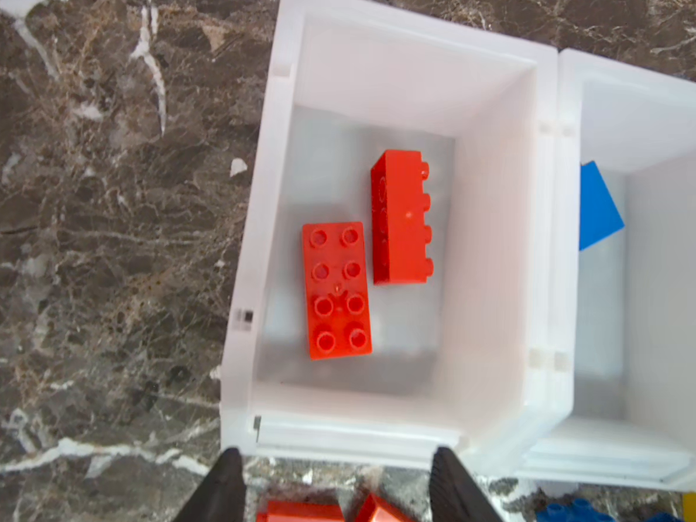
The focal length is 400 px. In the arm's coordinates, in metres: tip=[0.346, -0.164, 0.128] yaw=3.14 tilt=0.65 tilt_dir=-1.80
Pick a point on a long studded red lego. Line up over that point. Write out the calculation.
Long studded red lego: at (403, 264)
Spot straight below the gripper: (300, 400)
Offset right in the picture: about 0.050 m
Offset up in the picture: about 0.058 m
Picture right, in the arm's axes = (cos(yaw), sin(yaw)) = (cos(3.14), sin(3.14)) = (-1.000, 0.002)
Picture up, in the arm's axes = (-sin(yaw), cos(yaw)) = (-0.002, -1.000)
Move = offset right * picture right + offset up * picture up = 0.050 * (-1.000, 0.002) + 0.058 * (-0.002, -1.000) = (-0.050, -0.058) m
Target = tip + move = (0.346, -0.164) + (-0.050, -0.058) = (0.296, -0.222) m
Distance to move = sqrt((-0.050)^2 + (-0.058)^2) = 0.077 m
Lined up to begin with (within 0.02 m)? 0.077 >= 0.02, so no
